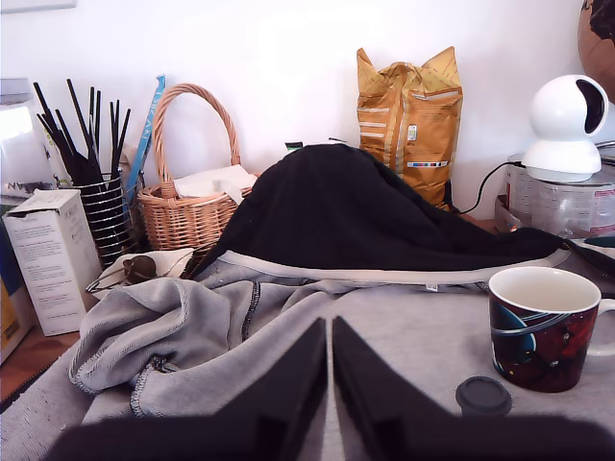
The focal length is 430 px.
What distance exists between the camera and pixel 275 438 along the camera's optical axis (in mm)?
67

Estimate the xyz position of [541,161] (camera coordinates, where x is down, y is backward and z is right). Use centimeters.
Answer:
(-9.0, -58.6, 30.9)

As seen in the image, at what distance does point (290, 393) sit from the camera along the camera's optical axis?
0.087 meters

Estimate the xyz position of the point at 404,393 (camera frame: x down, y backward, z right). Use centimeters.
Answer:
(3.2, -8.6, 1.8)

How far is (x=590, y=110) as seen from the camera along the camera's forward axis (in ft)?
1.784

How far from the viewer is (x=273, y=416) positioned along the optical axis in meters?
0.075

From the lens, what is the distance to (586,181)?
0.560 meters

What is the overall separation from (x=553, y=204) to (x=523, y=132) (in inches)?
9.77

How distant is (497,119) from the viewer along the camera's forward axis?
2.528 feet

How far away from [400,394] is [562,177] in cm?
58.1

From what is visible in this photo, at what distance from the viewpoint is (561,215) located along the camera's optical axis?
581 millimetres

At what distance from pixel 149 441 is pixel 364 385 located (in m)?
0.047

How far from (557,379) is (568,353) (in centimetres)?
2.7

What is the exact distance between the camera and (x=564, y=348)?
12.98 inches

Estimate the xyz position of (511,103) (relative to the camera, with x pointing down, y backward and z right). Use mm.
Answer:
(-219, -761, 349)

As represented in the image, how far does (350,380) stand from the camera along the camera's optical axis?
0.304 feet

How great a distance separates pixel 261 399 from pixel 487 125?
0.791 meters

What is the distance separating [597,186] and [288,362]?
584 mm
